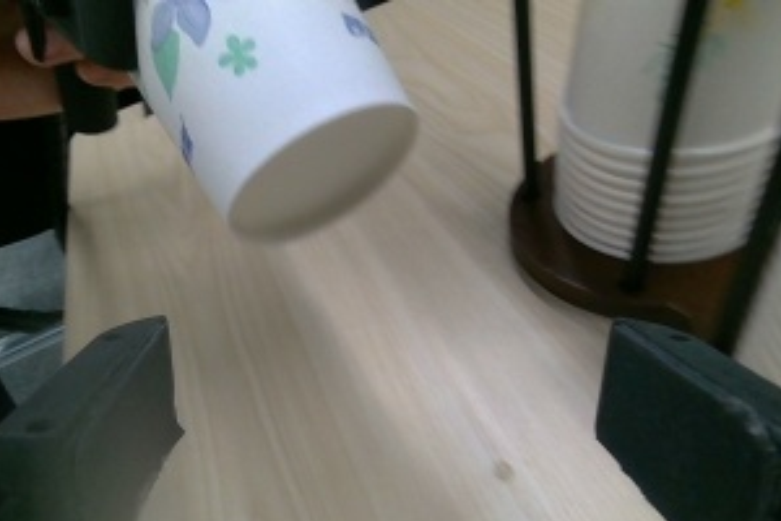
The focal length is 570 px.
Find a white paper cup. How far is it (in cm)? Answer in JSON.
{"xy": [269, 84], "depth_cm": 11.9}
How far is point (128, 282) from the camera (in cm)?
29.8
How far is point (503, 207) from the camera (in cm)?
26.2
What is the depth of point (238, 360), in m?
0.241
